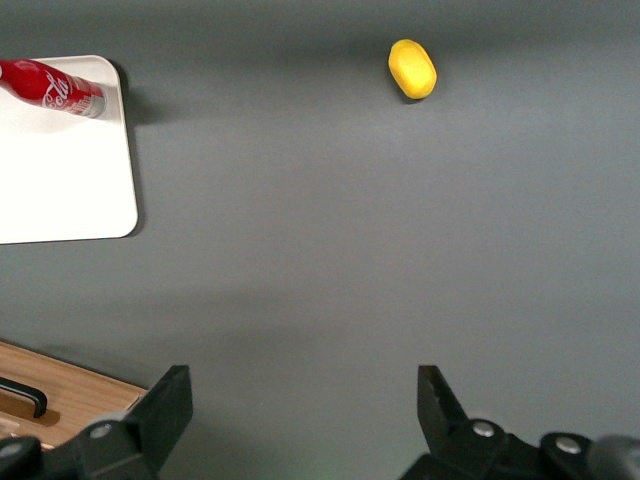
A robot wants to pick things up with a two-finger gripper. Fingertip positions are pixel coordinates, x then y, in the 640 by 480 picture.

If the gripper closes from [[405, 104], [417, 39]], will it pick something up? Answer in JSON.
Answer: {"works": true}

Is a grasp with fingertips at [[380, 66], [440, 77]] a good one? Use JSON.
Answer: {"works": true}

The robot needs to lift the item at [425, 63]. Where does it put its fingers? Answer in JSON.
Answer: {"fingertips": [[388, 85], [431, 57]]}

